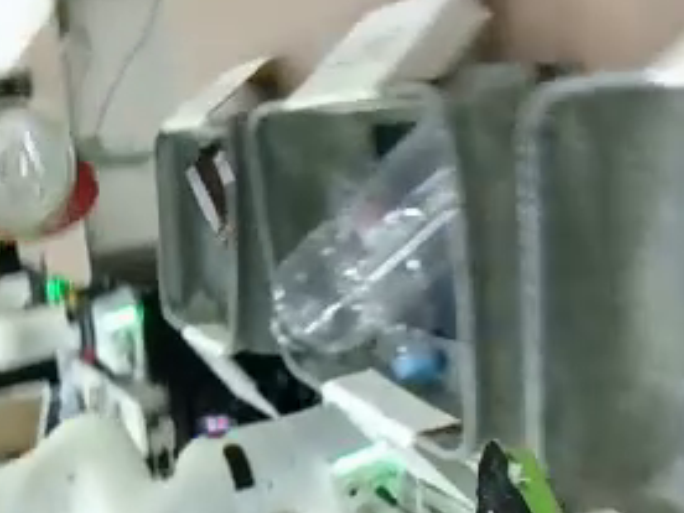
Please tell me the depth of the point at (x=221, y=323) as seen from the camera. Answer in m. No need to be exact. 0.97 m
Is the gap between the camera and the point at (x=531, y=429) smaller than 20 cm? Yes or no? No
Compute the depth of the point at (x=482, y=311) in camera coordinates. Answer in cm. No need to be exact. 48 cm
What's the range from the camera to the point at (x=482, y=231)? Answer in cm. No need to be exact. 48 cm
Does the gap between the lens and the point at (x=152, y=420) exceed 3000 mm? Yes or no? No
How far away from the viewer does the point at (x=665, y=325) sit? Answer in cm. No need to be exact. 45 cm
